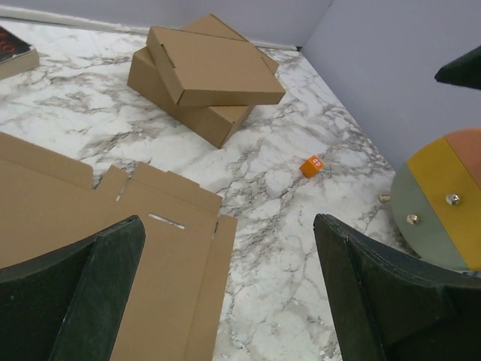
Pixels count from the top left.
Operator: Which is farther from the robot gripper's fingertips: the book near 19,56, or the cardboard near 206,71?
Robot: The book.
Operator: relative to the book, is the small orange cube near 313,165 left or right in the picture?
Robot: Right.
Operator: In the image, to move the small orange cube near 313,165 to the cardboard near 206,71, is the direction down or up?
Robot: Up.
